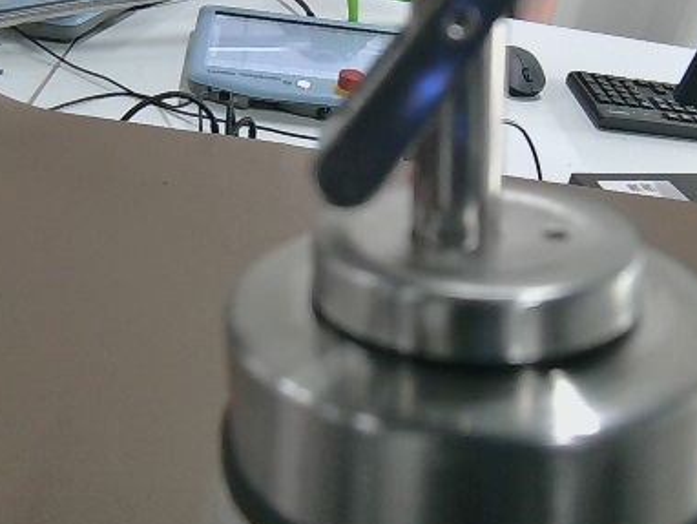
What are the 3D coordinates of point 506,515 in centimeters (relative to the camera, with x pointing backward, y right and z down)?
(-15.8, 2.9, 4.6)

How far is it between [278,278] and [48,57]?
0.819 m

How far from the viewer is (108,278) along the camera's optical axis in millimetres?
484

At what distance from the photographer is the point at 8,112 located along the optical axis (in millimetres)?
603

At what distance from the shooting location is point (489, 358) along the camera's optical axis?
6.40 inches

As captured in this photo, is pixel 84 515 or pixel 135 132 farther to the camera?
pixel 135 132

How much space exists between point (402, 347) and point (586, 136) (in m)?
0.878

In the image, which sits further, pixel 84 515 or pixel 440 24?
pixel 84 515

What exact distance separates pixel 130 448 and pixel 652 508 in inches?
10.97

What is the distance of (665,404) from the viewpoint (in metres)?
0.165

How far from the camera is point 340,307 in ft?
0.573

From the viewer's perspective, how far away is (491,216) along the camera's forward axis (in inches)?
6.91

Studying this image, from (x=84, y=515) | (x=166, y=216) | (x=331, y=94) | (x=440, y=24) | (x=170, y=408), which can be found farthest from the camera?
(x=331, y=94)

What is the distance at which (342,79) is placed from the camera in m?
0.887

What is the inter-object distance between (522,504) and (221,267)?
0.370 meters

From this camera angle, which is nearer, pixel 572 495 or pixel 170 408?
pixel 572 495

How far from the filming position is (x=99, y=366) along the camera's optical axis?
1.412 ft

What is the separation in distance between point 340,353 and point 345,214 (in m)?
0.033

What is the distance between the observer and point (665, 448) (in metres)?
0.165

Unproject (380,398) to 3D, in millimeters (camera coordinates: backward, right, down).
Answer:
(-162, 6, 26)

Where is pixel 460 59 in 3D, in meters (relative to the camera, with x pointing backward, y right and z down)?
(-0.156, 0.021, -0.038)

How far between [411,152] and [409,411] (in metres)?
0.050

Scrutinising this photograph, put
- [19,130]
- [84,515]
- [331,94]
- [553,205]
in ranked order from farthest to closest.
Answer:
[331,94] → [19,130] → [84,515] → [553,205]
